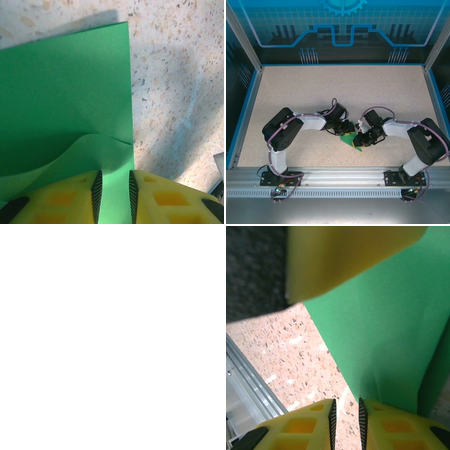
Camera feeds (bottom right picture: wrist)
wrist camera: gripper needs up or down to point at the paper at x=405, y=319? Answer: Up
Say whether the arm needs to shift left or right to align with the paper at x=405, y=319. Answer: Right
